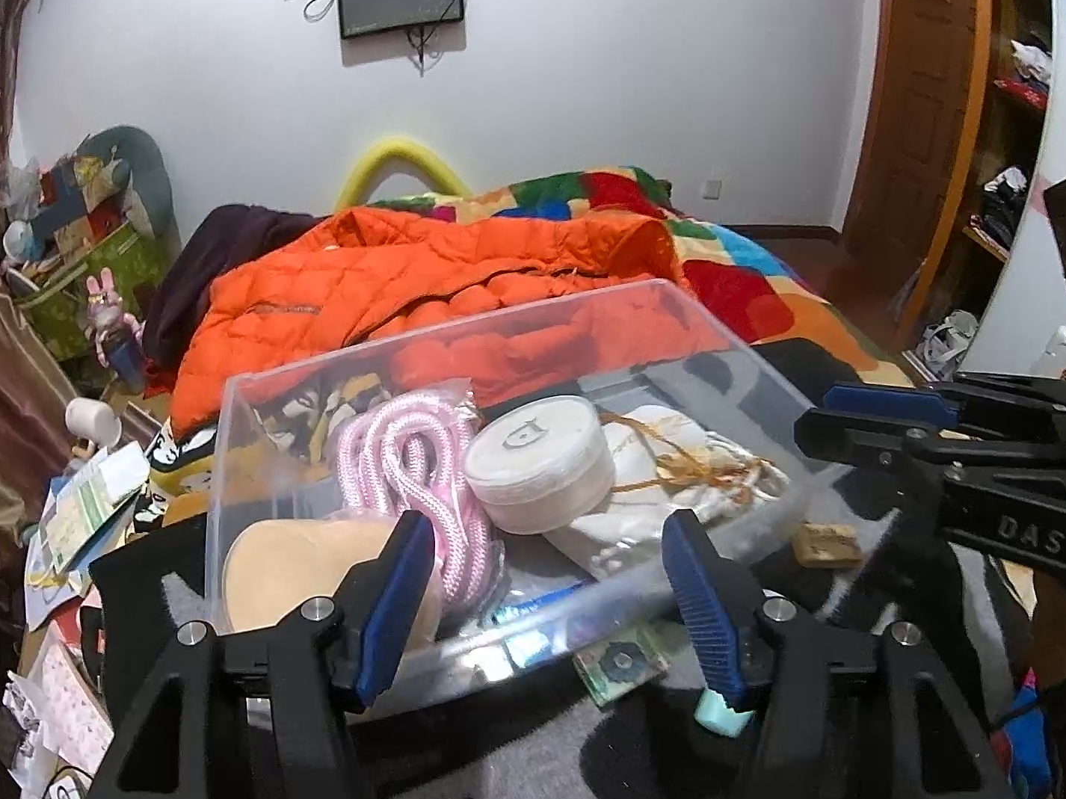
How wide is the round white container from the gripper's point of view?
5.9cm.
Estimate the camera's range to the flat green packet.
16.1cm.
Who's closer to the camera, the round white container or the tan pouch?
The tan pouch.
